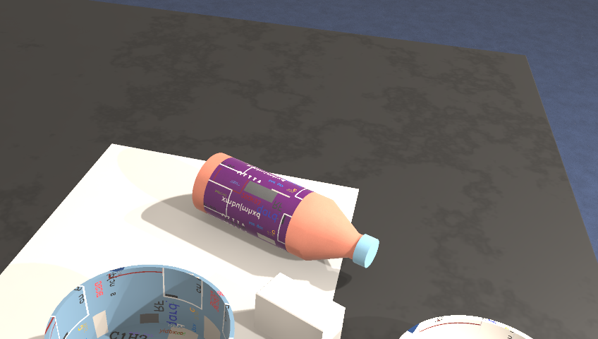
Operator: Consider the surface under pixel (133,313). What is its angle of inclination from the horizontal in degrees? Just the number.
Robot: 86
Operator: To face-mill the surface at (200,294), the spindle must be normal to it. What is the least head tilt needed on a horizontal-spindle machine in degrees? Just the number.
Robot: 2
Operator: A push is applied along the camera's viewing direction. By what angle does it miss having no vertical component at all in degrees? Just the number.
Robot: 34
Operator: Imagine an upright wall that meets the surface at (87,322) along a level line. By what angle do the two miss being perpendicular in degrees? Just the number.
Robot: 87
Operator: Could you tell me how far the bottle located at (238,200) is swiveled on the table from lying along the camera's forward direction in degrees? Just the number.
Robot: 61
